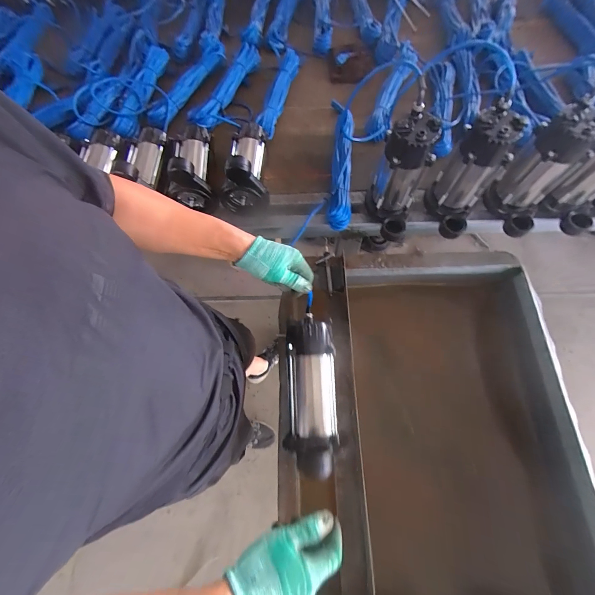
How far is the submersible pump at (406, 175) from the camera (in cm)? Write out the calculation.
Edge pixels: (422, 102), (368, 250)
Real size ≈ 34.9 cm
Size in pixels = √((422 - 368)² + (250 - 102)²) = 158 px
Focal length ≈ 280 px
Distance = focal length × real size / size in pixels = 280 × 34.9 / 158 = 61.8 cm
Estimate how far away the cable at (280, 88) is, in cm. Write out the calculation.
Edge pixels: (295, 51), (263, 131)
Real size ≈ 26.8 cm
Size in pixels = √((295 - 263)² + (131 - 51)²) = 86 px
Distance = focal length × real size / size in pixels = 280 × 26.8 / 86 = 87.3 cm
